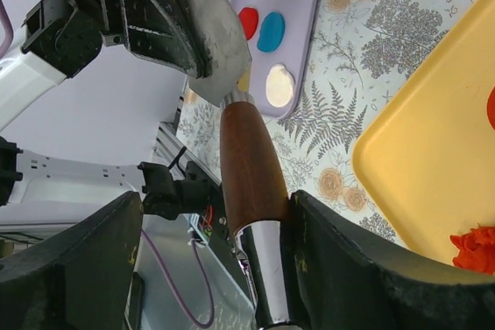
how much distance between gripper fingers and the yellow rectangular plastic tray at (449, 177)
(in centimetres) About 29.0 centimetres
